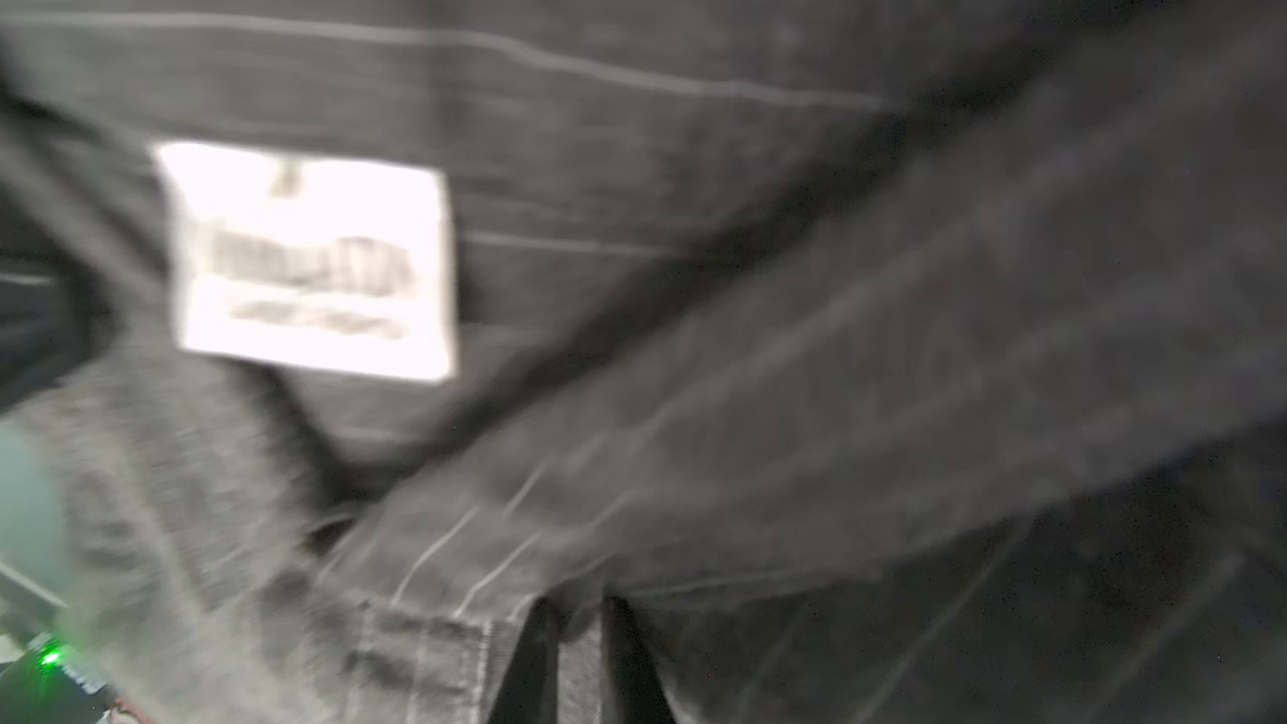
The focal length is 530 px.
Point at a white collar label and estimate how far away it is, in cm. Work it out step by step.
Pixel: (315, 256)
Edge pixels: (172, 246), (455, 278)
Span in the image = sqrt((455 - 172)**2 + (278 - 246)**2) = 285 px
Actual span ~ 3.4 cm
Distance from the camera = focal length * actual span / span in the image = 530 * 3.4 / 285 = 6.3 cm
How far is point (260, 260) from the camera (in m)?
0.061
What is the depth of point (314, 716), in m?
0.118
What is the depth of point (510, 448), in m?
0.078
